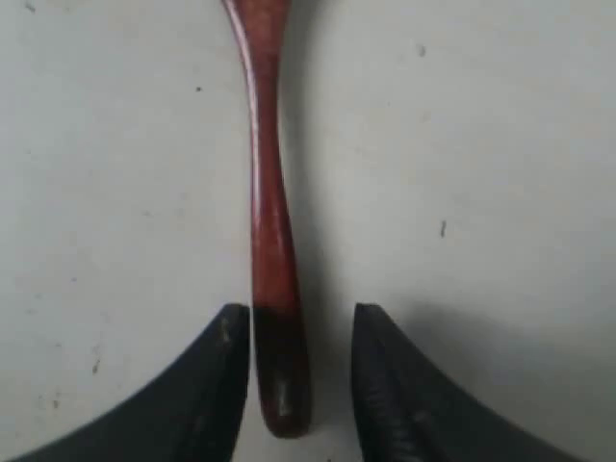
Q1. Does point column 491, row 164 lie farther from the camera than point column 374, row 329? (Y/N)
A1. Y

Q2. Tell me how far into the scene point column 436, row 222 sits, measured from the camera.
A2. 14.4 centimetres

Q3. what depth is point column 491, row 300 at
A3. 14.8 centimetres

